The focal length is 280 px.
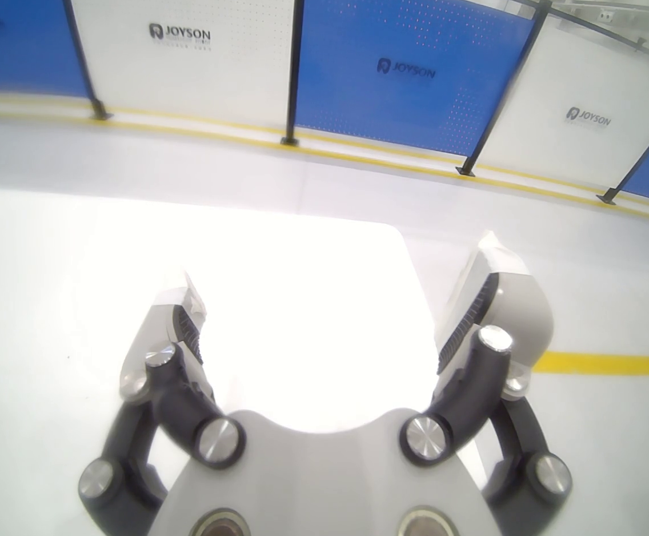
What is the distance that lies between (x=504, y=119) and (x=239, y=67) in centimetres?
188.2

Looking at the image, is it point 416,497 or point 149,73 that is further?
point 149,73

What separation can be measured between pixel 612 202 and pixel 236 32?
332.8 cm

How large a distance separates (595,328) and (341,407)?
1.68 metres

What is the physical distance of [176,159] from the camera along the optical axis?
1.73 m

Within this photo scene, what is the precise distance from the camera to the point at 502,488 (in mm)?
65

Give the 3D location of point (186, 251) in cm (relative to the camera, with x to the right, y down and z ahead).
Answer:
(-18.4, -2.2, 37.4)

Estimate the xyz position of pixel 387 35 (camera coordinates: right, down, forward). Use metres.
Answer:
(0.379, -1.395, 1.515)

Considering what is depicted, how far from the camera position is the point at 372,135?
1972 mm

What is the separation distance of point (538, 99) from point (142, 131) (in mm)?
2801

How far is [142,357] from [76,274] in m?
0.34

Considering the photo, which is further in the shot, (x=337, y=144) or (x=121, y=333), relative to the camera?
(x=337, y=144)

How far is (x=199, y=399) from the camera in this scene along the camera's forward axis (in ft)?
0.24

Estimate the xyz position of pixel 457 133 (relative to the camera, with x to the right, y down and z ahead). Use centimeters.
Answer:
(99.0, -99.5, 192.1)

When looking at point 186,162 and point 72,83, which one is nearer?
point 186,162

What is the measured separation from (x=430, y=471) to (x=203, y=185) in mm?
1768

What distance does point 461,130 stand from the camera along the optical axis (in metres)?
1.90

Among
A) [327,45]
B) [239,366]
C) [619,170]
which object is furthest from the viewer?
[619,170]

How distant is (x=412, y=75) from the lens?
1662 millimetres

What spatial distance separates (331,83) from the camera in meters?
1.74

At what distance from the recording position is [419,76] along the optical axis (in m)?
1.66

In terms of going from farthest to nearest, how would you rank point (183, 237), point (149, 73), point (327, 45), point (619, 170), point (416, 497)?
point (619, 170), point (149, 73), point (327, 45), point (183, 237), point (416, 497)

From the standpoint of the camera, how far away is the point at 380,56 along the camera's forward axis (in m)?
1.60
